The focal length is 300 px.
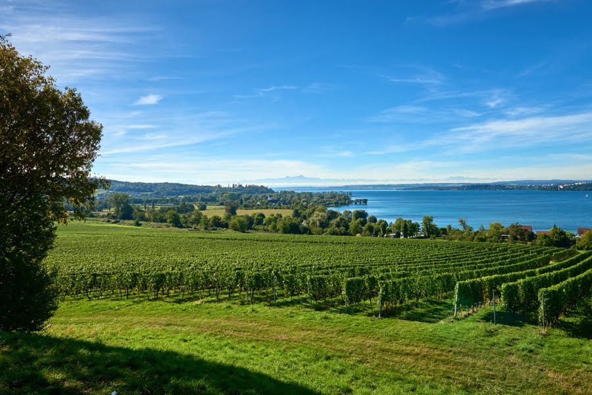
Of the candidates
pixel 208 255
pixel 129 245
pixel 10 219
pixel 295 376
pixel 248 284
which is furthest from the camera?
pixel 129 245

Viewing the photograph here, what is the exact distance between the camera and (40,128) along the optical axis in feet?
38.3

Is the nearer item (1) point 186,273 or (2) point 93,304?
(2) point 93,304

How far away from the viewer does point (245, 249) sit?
60.7 metres

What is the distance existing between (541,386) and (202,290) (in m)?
25.4

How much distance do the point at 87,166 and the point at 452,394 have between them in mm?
16359

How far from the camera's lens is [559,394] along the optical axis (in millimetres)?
9508

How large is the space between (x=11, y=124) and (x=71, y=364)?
9.01 metres

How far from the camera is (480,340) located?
538 inches

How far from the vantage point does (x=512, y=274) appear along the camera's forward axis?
27234 millimetres

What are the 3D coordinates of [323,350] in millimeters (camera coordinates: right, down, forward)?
(1111, 6080, 12047)

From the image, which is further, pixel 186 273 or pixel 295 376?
pixel 186 273

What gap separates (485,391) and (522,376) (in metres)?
2.24

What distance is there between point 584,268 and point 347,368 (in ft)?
144

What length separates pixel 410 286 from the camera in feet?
76.7

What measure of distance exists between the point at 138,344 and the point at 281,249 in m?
51.5

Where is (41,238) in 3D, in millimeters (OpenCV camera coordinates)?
(-10454, 1691, 12461)

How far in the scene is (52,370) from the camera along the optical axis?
6840mm

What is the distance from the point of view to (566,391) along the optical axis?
31.8 feet

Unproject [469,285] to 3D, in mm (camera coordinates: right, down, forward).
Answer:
(12532, 6325, 21828)

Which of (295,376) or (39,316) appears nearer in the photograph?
(295,376)

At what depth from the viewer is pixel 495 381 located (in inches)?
396

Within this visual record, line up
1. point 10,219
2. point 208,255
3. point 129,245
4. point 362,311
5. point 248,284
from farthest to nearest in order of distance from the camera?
point 129,245 > point 208,255 > point 248,284 > point 362,311 > point 10,219
